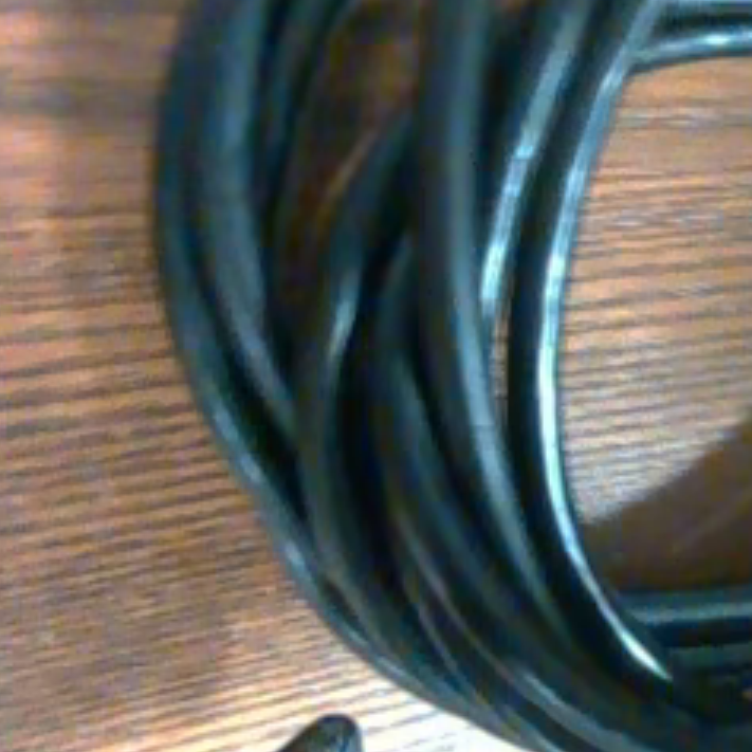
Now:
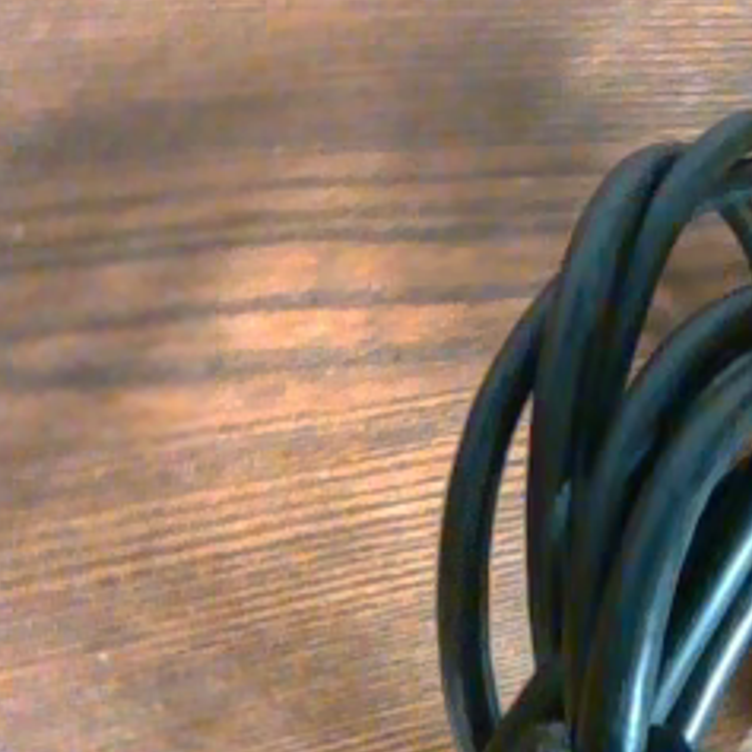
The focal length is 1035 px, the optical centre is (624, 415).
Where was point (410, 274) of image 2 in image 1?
out of view
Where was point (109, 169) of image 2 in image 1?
out of view
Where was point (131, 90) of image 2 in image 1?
out of view
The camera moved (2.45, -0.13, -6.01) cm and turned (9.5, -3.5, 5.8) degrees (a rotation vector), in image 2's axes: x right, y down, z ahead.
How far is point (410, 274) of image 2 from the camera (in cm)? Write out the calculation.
In image 1: out of view, so can't triangulate
Estimated depth ≈ 18.3 cm
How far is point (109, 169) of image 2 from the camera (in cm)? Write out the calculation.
In image 1: out of view, so can't triangulate
Estimated depth ≈ 16.6 cm
